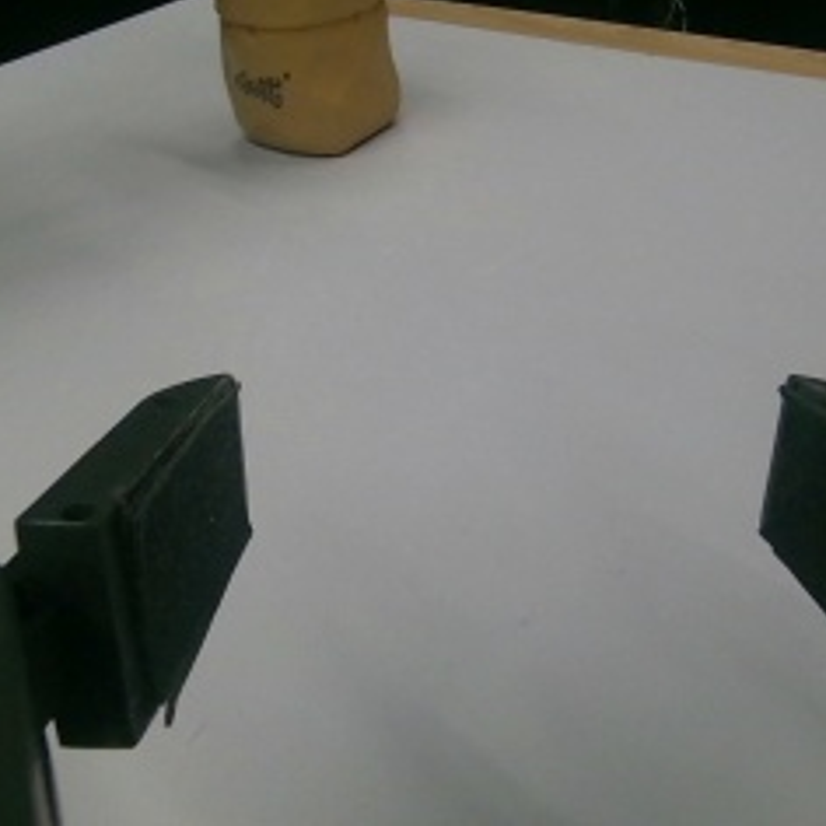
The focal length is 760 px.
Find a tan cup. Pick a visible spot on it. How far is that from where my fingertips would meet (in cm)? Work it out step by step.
Where the fingertips would meet: at (506, 450), depth ~ 11.2 cm
Tan cup: at (306, 47), depth ~ 32.3 cm
Forward = object depth - fingertip depth = 32.3 - 11.2 = 21.1 cm
Right of the fingertips ~ -6.9 cm
Down from the fingertips ~ -16.0 cm
Straight-line distance = sqrt(forward**2 + right**2 + down**2) = sqrt(21.1**2 + (-6.9)**2 + (-16.0)**2) = 27.4 cm
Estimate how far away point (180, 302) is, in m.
0.276
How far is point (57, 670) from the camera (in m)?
0.069
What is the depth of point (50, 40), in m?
0.647
